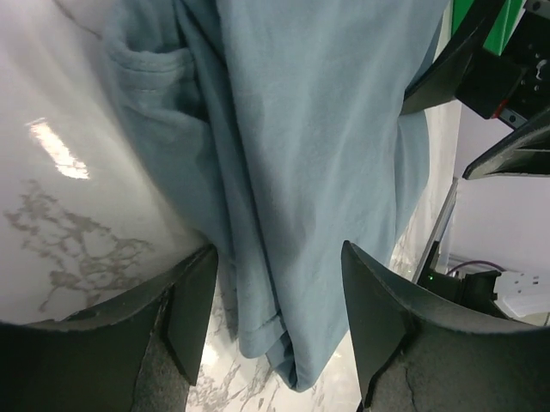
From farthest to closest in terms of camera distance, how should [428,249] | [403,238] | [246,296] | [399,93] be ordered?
[428,249] > [403,238] > [399,93] > [246,296]

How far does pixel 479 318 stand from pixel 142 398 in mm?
77

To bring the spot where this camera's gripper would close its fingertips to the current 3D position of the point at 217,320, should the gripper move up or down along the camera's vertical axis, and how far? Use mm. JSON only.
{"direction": "down", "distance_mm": 38}

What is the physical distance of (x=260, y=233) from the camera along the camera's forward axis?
14.6 centimetres

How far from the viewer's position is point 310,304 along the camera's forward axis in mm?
181

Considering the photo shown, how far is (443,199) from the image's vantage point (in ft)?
2.324

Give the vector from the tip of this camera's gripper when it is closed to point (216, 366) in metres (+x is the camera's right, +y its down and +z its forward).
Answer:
(-0.031, 0.065, 0.027)

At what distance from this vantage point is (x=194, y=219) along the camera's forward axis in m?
0.135

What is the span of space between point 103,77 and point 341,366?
0.353 meters

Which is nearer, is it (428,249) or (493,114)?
(493,114)

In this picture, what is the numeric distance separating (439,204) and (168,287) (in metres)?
0.685

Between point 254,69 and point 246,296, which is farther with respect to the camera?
point 246,296

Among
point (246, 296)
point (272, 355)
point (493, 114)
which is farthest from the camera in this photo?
point (493, 114)

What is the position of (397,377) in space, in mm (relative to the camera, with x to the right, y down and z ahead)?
(27, 39, 76)

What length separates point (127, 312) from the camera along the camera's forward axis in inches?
2.91

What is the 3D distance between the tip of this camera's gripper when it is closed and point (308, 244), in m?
0.020

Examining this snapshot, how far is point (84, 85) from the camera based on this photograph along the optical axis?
95 millimetres

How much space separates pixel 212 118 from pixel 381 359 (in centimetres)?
9.2

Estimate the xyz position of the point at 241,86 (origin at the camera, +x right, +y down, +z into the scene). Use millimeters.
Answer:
(-12, -38, 106)

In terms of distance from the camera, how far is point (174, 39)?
10.6cm

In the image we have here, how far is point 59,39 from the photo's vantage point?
88 millimetres

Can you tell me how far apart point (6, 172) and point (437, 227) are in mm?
752

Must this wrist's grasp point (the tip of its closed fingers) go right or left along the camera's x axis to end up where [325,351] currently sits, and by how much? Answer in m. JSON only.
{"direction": "right", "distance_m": 0.031}

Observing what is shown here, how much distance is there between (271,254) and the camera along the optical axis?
0.150 metres

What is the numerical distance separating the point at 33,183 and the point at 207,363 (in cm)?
12.0

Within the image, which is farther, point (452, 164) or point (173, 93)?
point (452, 164)

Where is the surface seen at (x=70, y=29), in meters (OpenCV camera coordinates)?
(-0.056, -0.048, 0.089)
